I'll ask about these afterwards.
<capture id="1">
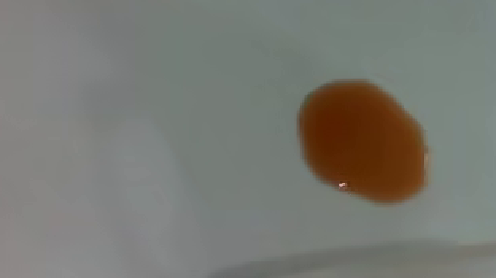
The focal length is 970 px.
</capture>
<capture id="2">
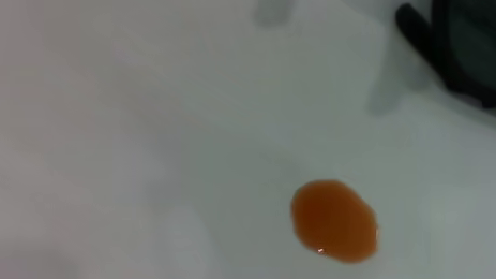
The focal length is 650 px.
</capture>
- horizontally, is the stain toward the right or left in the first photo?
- right
